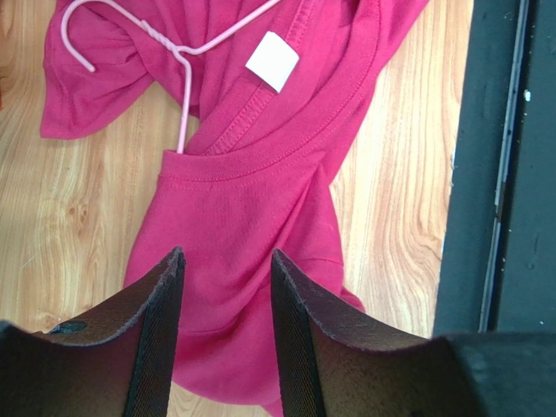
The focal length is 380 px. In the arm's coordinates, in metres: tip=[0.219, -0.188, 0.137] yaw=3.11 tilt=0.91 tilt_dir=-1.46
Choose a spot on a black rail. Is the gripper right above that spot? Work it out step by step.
Black rail: pixel (524, 173)
Going straight down, the gripper lands at: (255, 244)
Offset right in the image: about 0.180 m
Offset up in the image: about 0.050 m
Image right, in the arm's axes = (cos(yaw), sin(yaw)) = (cos(3.11), sin(3.11)) = (-1.000, 0.032)
Image up, in the arm's axes = (-sin(yaw), cos(yaw)) = (-0.032, -1.000)
Move = offset right * image right + offset up * image up = 0.180 * (-1.000, 0.032) + 0.050 * (-0.032, -1.000) = (-0.182, -0.044) m
Goal = tip + move = (0.219, -0.188) + (-0.182, -0.044) = (0.037, -0.232) m
Length of the move = sqrt((-0.182)^2 + (-0.044)^2) = 0.187 m
Lined up (within 0.02 m)? 0.187 >= 0.02, so no
